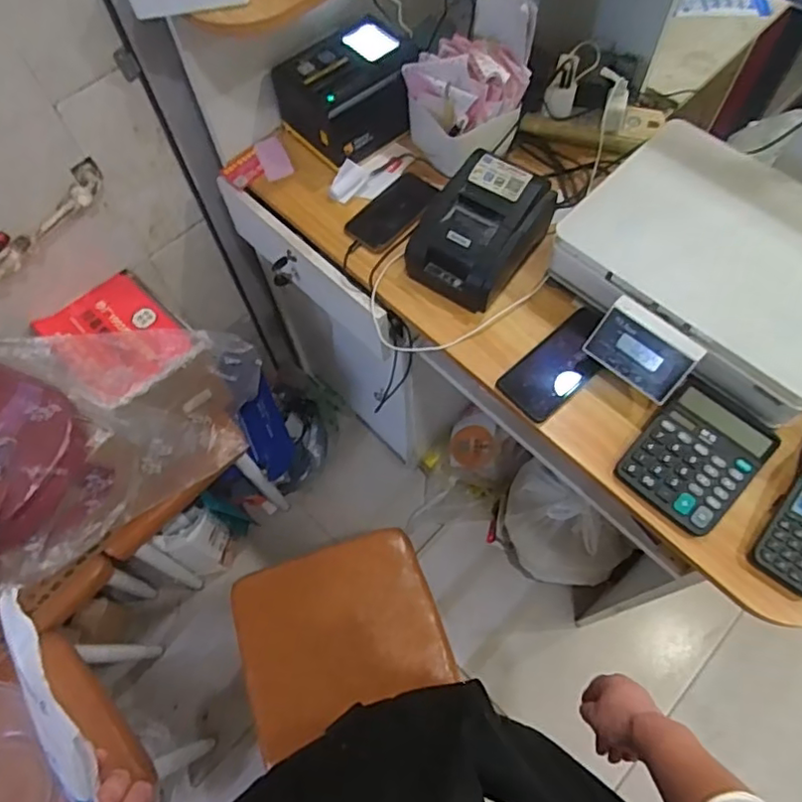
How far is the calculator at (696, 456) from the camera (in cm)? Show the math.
Edge pixels: (737, 406), (656, 510)
True span across the line of sight ≈ 14.6 cm
Span in the image = sqrt((737 - 656)^2 + (510 - 406)^2) = 132 px
Focal length ≈ 600 px
Depth = focal length * true span / span in the image = 600 * 14.6 / 132 = 66.4 cm
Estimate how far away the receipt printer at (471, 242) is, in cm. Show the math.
Edge pixels: (525, 170), (434, 291)
True span across the line of sight ≈ 19.6 cm
Span in the image = sqrt((525 - 434)^2 + (291 - 170)^2) = 151 px
Depth = focal length * true span / span in the image = 600 * 19.6 / 151 = 77.9 cm
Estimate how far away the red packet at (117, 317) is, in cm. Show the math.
Edge pixels: (79, 297), (155, 376)
True span across the line of sight ≈ 17.1 cm
Span in the image = sqrt((155 - 79)^2 + (376 - 297)^2) = 110 px
Depth = focal length * true span / span in the image = 600 * 17.1 / 110 = 93.3 cm
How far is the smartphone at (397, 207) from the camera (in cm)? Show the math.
Edge pixels: (357, 243), (425, 181)
True span across the line of sight ≈ 13.3 cm
Span in the image = sqrt((425 - 357)^2 + (243 - 181)^2) = 92 px
Depth = focal length * true span / span in the image = 600 * 13.3 / 92 = 86.7 cm
